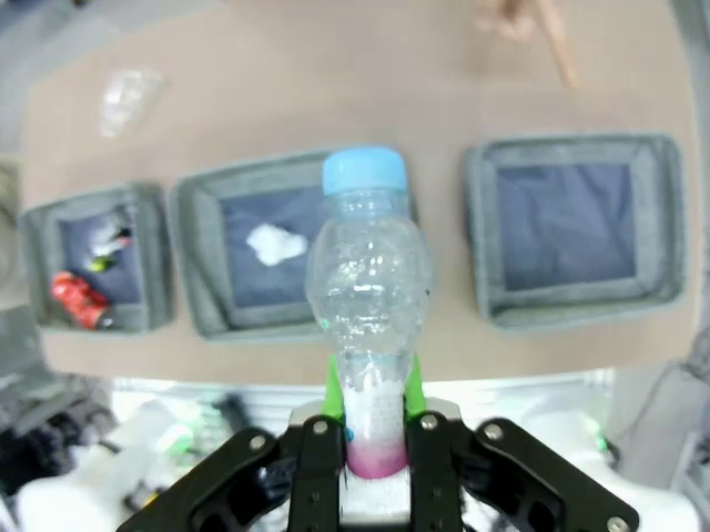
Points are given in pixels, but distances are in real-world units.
How far is it from the spot at pixel (631,387) over to the spot at pixel (40,236)? A rough figure will do.
about 207 centimetres

What's the distance to the spot at pixel (291,23) from the camera position? A rough figure will do.
about 50 centimetres

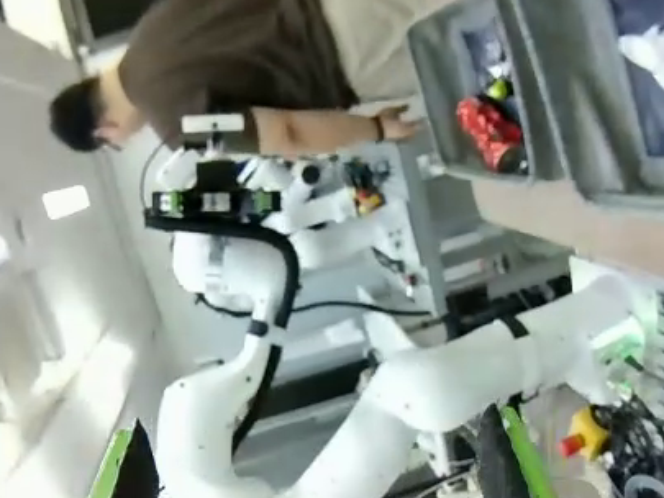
How far is it from the spot at pixel (207,482) over to the spot at pixel (294,408)? A rough figure will do.
about 507 centimetres

What's the distance to the spot at pixel (577,348) from the camera position? A rough figure will do.
about 82 centimetres

